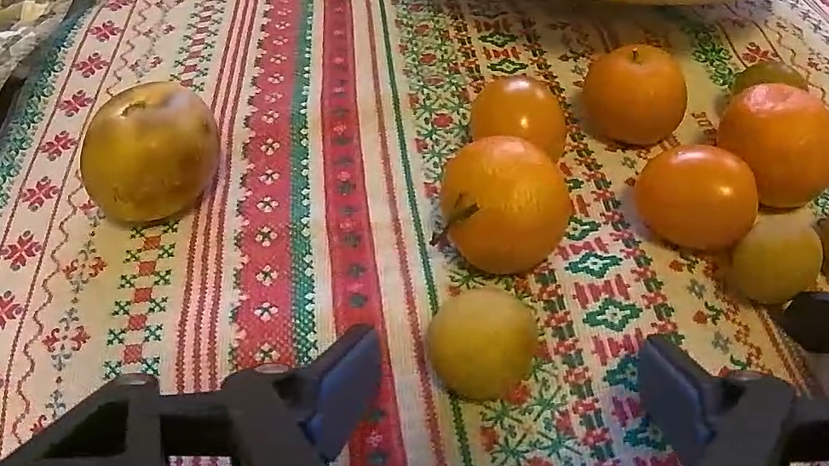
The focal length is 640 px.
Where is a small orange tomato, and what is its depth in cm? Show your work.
Position in the image: (696, 195)
Edges: (696, 146), (696, 250)
Size in pixels = 250 − 146 = 104 px
Real size ≈ 3.1 cm
Depth = focal length × real size ÷ size in pixels = 640 × 3.1 ÷ 104 = 19.1 cm
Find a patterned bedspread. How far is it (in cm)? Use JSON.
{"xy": [341, 49], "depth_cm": 26.5}
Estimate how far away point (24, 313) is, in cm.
15.9
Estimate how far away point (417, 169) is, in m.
0.215
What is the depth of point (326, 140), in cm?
22.3
